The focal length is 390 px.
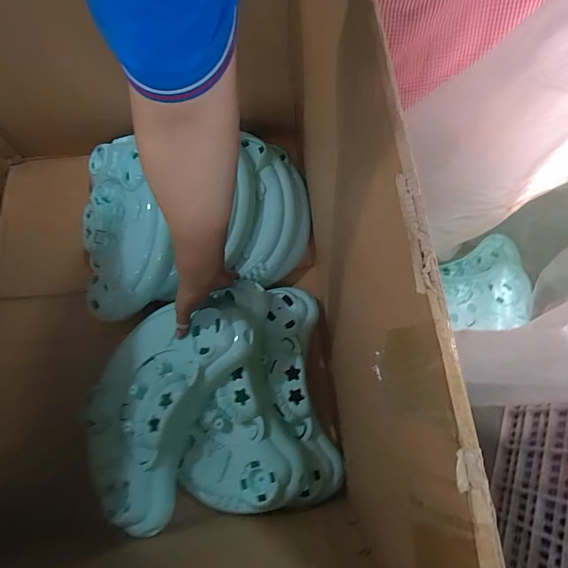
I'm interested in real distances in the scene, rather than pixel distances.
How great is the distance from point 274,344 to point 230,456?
172mm

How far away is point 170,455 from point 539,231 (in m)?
0.776

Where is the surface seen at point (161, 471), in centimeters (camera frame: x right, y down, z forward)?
(-16.2, 24.9, 52.4)

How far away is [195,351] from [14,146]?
1.863 ft

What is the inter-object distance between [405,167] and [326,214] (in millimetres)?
427

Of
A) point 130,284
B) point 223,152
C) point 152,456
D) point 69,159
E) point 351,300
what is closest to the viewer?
point 223,152

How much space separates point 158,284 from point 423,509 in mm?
502

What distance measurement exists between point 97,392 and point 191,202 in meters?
0.384

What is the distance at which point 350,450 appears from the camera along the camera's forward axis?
56.9cm

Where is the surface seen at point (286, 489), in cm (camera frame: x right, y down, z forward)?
(0.3, 27.0, 51.8)

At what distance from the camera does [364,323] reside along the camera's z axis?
423 mm

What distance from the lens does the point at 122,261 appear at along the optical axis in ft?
2.017

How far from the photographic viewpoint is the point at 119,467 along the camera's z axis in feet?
1.783

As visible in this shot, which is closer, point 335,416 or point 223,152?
point 223,152

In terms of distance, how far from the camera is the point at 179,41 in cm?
23.3

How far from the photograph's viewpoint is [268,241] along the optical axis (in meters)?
0.660

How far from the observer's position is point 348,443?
576mm

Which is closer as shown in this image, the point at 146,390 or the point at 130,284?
the point at 146,390

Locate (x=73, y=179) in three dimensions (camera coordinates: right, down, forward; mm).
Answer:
(-476, -235, 889)

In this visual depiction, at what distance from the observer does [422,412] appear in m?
0.216

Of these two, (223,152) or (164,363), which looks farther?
(164,363)

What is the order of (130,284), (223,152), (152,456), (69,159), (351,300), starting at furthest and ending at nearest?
(69,159) → (130,284) → (152,456) → (351,300) → (223,152)

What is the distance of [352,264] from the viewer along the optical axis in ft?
1.325
